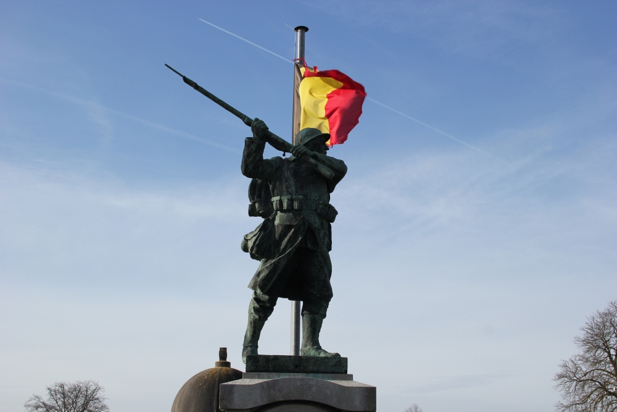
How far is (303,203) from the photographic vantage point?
21.6 ft

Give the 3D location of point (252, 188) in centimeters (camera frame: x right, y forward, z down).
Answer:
(-60, 680, -18)

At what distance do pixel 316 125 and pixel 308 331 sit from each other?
536 cm

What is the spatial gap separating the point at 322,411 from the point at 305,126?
6413 millimetres

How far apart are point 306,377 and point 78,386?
72.3 ft

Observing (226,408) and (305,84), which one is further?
(305,84)

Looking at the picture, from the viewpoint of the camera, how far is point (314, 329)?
6500mm

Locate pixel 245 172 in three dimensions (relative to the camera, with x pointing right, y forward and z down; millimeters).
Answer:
(-637, 6523, -345)

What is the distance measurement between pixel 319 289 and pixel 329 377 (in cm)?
98

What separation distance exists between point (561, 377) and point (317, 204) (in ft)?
65.4

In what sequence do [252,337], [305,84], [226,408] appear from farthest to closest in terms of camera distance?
[305,84] → [252,337] → [226,408]

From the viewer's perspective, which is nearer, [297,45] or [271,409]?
[271,409]

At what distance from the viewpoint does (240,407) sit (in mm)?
5395

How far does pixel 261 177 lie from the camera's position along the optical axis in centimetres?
666

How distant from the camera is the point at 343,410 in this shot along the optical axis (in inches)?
221

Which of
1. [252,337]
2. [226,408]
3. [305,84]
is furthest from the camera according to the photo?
[305,84]

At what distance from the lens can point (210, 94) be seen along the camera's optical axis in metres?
7.14

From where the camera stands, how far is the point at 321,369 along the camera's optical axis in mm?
6070

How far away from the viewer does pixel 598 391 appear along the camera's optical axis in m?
22.2

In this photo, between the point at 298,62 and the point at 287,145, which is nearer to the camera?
the point at 287,145

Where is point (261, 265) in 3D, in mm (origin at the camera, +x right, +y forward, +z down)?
(-481, 6535, 610)

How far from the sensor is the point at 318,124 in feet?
36.6

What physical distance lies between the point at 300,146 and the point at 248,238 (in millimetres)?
1123
